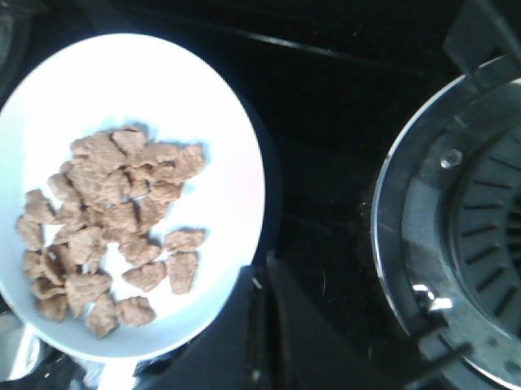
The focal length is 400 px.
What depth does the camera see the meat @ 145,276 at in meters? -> 0.236 metres
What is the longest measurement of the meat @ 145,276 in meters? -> 0.023 metres
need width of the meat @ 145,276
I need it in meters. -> 0.014 metres
